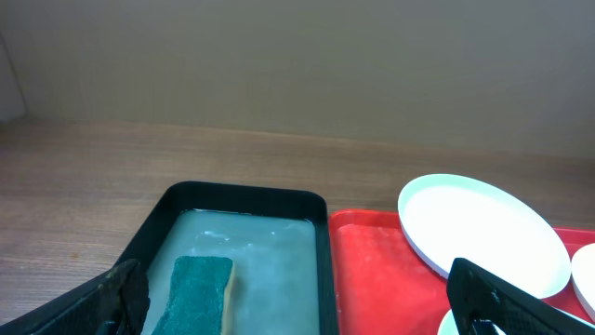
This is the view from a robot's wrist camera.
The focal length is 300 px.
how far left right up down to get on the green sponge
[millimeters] Left by 79 millimeters, down by 133 millimeters
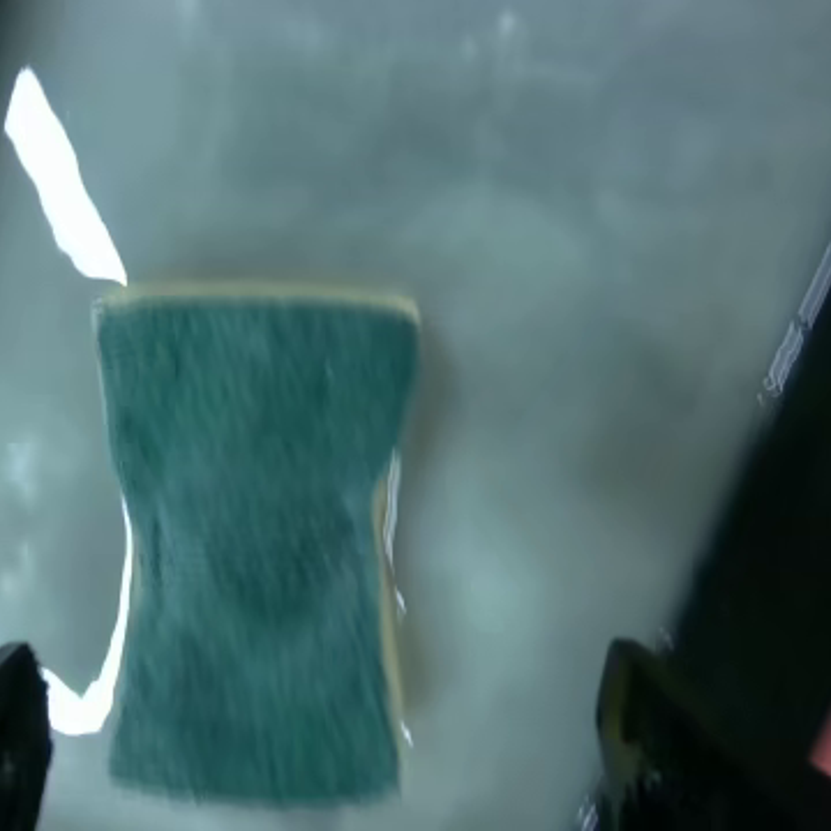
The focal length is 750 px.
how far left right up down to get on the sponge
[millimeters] Left by 10 millimeters, up by 24 millimeters
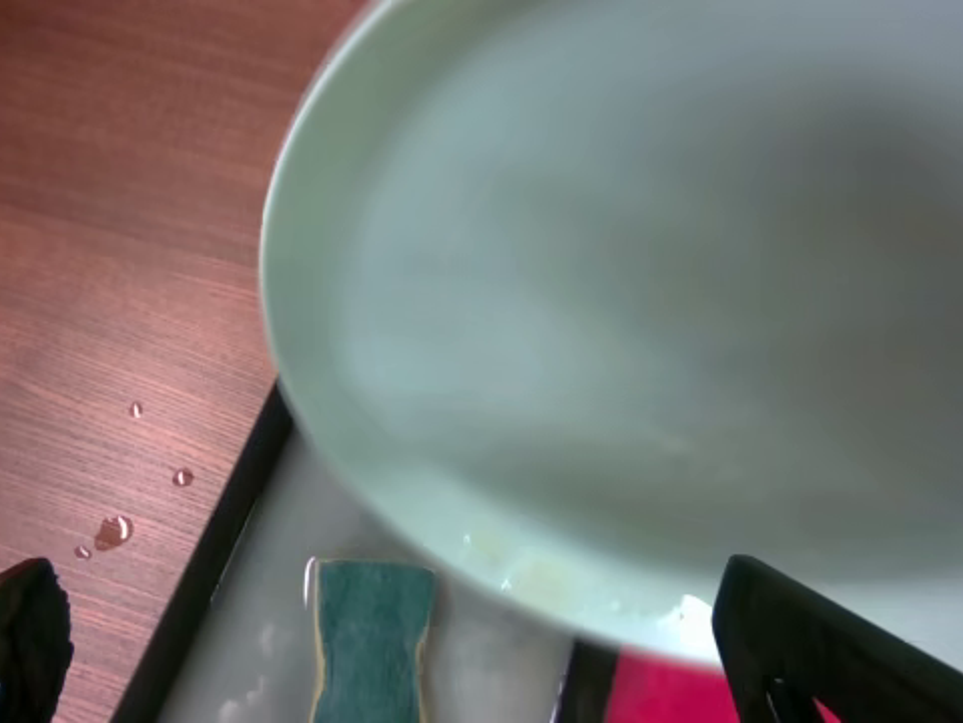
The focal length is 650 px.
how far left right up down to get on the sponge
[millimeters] Left by 7 millimeters, down by 150 millimeters
